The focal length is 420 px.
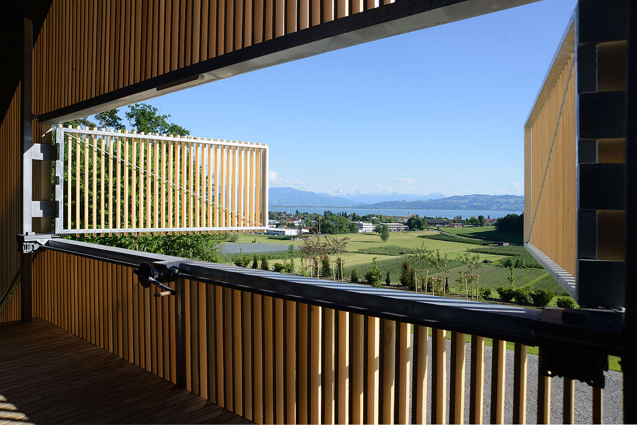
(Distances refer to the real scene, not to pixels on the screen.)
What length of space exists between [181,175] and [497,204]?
30.0 m

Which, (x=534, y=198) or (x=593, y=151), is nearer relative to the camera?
(x=593, y=151)

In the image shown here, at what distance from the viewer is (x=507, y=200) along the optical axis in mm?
31234

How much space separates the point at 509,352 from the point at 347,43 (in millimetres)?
9359

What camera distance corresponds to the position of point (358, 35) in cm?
167

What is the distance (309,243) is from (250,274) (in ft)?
75.8

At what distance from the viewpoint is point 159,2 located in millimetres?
2816

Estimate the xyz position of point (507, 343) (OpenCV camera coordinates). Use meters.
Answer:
(5.09, 3.54, 11.20)

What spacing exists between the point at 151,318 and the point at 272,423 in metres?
1.20

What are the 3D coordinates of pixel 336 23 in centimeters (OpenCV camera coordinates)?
(7, -76, 167)

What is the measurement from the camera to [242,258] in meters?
25.5

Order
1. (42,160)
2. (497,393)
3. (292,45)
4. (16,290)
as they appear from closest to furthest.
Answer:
(497,393), (292,45), (42,160), (16,290)

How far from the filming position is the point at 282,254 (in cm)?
2758

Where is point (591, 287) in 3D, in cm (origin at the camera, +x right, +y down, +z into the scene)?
(74, 20, 112)

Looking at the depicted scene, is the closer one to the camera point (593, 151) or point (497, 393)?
point (593, 151)

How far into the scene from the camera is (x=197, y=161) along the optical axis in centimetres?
670

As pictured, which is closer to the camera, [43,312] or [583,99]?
[583,99]

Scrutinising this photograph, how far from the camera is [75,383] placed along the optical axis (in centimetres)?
266

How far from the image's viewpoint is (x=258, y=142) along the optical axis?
6723 millimetres

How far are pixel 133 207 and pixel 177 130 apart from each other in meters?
16.9

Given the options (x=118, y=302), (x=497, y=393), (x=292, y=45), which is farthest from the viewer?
(x=118, y=302)

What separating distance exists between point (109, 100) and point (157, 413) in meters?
2.21

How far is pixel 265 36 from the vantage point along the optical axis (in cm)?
203
